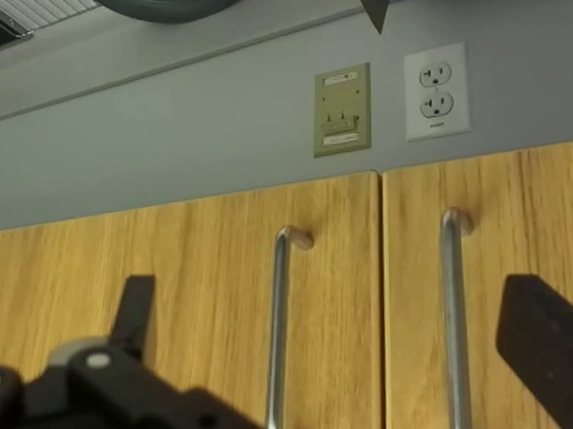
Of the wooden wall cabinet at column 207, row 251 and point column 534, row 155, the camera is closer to point column 534, row 155.
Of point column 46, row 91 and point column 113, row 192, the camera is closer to point column 113, row 192.
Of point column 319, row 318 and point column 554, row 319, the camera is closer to point column 554, row 319.
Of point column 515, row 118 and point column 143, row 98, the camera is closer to point column 515, row 118.
